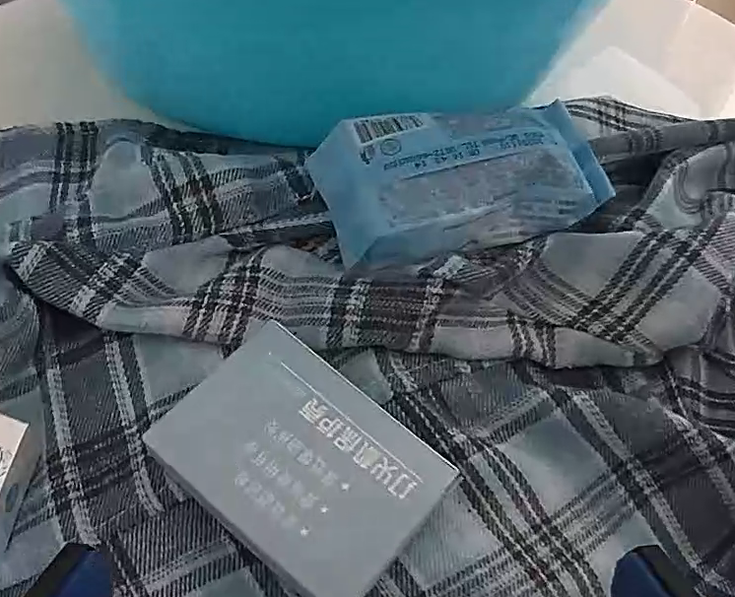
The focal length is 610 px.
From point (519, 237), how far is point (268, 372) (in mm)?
90

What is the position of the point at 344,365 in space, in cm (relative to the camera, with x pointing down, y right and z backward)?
(1.9, -0.7, -17.4)

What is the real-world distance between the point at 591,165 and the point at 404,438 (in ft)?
0.358

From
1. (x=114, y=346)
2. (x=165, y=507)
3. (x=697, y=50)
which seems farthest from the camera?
(x=697, y=50)

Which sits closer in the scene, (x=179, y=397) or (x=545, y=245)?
(x=179, y=397)

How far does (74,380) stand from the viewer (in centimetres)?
16.1

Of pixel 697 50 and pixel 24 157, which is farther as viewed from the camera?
pixel 697 50

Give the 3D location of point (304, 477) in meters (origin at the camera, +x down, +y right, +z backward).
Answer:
(0.041, -0.015, -0.136)

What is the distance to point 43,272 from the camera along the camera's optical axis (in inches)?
6.28

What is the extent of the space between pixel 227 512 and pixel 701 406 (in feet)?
0.516

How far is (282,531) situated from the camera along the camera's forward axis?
128 millimetres

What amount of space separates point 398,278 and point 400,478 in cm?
6.0

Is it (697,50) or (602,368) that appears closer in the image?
(602,368)

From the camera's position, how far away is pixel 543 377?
183 mm

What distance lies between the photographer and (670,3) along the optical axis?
1.322 feet

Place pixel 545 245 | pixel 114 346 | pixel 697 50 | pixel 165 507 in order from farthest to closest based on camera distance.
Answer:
pixel 697 50, pixel 545 245, pixel 114 346, pixel 165 507

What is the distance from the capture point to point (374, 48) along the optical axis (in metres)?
0.164

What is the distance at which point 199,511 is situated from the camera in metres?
0.146

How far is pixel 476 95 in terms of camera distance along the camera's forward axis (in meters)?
0.197

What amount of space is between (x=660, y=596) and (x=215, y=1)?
0.173m

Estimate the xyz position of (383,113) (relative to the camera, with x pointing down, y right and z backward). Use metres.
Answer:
(-0.061, 0.005, -0.193)

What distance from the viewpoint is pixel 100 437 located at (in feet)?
0.505

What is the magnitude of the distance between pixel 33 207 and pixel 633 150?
0.219 meters
